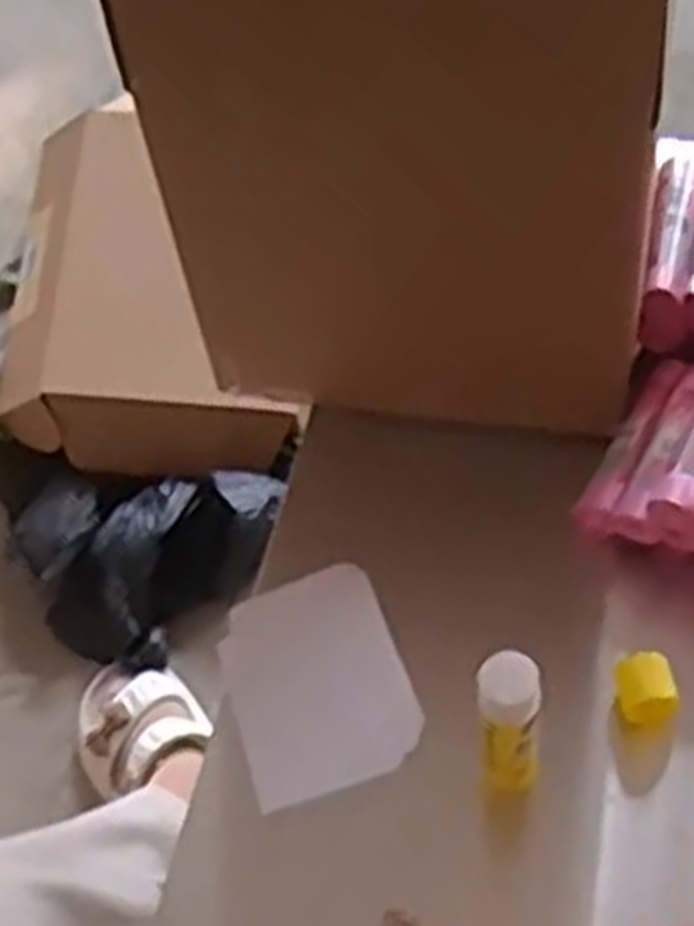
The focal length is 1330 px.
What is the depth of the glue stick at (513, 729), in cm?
67.5
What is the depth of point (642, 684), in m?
0.718
